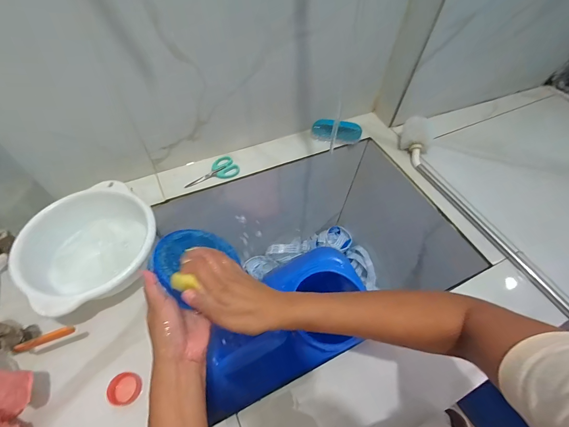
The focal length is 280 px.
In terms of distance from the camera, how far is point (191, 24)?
0.450 meters

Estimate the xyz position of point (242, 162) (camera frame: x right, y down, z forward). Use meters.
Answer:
(-0.099, -0.119, 0.660)

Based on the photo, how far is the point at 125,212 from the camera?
512 mm

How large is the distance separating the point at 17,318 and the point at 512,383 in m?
0.654

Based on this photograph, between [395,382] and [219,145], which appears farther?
[219,145]

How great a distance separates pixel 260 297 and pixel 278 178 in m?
0.427

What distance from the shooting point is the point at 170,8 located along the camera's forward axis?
419 millimetres

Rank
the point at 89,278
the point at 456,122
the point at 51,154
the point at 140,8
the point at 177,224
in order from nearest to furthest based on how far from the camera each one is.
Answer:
the point at 140,8, the point at 89,278, the point at 51,154, the point at 177,224, the point at 456,122

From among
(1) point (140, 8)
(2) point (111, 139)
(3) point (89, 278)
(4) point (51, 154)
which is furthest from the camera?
(2) point (111, 139)

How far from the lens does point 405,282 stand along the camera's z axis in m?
0.791

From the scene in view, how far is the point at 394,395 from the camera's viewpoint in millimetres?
411

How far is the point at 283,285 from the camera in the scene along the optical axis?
452 mm

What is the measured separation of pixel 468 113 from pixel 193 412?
1039 millimetres

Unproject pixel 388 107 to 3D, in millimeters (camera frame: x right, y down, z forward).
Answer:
(265, -271, 721)

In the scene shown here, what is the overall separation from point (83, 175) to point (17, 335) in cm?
29.7

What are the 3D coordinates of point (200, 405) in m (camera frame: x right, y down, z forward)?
(-0.088, 0.202, 0.298)

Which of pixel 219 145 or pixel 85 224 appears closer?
pixel 85 224

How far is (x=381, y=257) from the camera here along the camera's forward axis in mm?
855

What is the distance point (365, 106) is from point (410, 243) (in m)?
0.383

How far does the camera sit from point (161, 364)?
0.970ft

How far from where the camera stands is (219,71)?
0.524 meters

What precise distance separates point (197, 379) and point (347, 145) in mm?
593

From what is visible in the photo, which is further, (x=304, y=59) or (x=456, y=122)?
(x=456, y=122)
